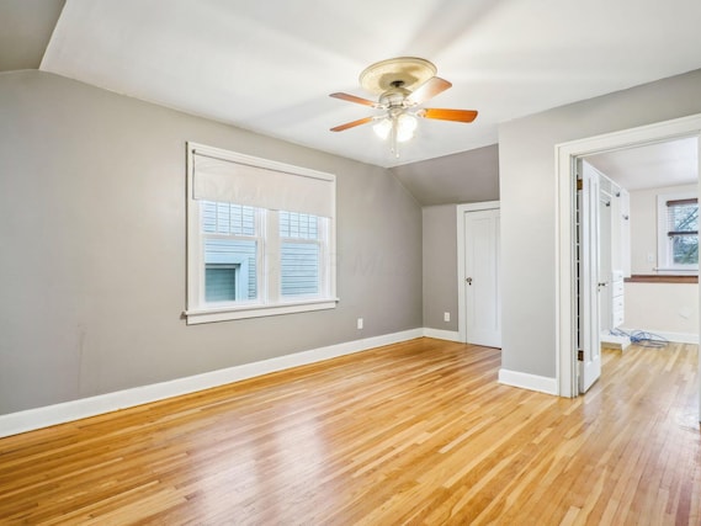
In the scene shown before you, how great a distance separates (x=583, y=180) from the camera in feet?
11.3

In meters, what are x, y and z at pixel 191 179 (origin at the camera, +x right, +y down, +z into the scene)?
(-1.45, -0.76, 3.39)

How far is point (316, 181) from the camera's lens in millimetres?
4501

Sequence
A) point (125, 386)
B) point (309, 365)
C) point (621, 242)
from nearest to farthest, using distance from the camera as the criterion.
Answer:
1. point (125, 386)
2. point (309, 365)
3. point (621, 242)

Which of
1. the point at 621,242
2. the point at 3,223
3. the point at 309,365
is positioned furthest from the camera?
the point at 621,242

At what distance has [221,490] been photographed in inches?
75.7

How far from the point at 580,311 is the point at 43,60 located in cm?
456

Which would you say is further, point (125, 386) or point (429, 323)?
point (429, 323)

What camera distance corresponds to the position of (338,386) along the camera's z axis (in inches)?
142

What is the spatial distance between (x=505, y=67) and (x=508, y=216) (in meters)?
1.44

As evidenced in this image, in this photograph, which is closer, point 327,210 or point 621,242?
point 327,210

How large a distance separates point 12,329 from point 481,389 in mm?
3720

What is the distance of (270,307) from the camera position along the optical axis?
402cm

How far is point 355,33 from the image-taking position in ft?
7.27

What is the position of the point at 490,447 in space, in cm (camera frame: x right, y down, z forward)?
(88, 117, 244)

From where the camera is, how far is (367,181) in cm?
517

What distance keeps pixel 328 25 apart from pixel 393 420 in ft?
8.68

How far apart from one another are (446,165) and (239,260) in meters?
2.89

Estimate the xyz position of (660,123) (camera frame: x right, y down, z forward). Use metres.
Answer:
(2.26, -1.02, 2.88)

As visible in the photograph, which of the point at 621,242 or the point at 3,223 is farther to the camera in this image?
the point at 621,242

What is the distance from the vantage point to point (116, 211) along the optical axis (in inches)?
117

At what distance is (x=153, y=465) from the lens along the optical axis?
7.08ft

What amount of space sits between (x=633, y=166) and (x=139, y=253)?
5811 millimetres
